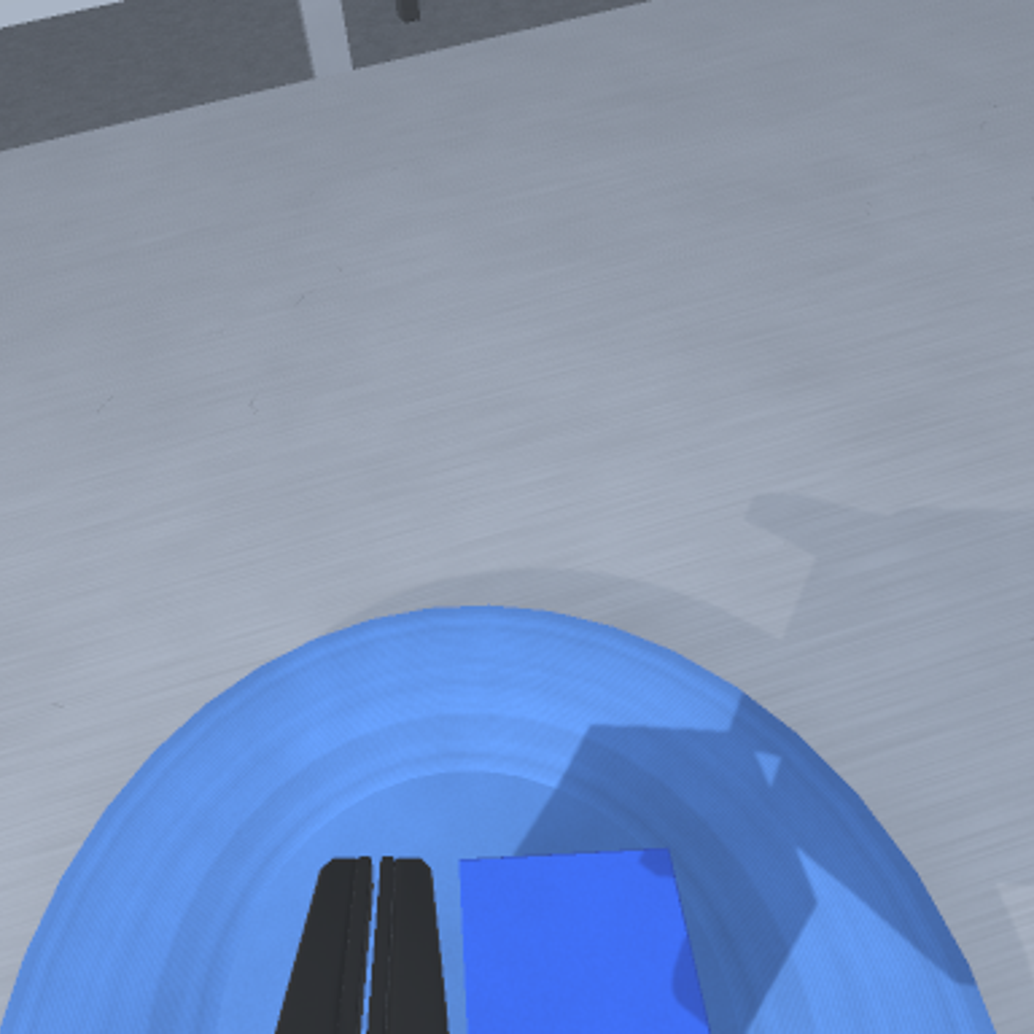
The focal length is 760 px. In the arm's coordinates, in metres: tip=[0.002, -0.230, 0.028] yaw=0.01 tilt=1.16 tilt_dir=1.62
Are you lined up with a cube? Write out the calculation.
Cube: pixel (577, 946)
Where the gripper would land if it went straight down: (449, 1010)
Error right in the picture ≈ 0.025 m
Error up in the picture ≈ 0.003 m
Picture right, in the arm's axes = (cos(yaw), sin(yaw)) = (cos(0.01), sin(0.01)) = (1.000, 0.010)
Picture up, in the arm's axes = (-sin(yaw), cos(yaw)) = (-0.010, 1.000)
Move = error right × picture right + error up × picture up = 0.025 × (1.000, 0.010) + 0.003 × (-0.010, 1.000) = (0.025, 0.003) m
New position = tip + move = (0.002, -0.230) + (0.025, 0.003) = (0.027, -0.227) m
Length of the move = √(0.025² + 0.003²) = 0.025 m
Lined up (within 0.02 m)? 0.025 ≥ 0.02, so no
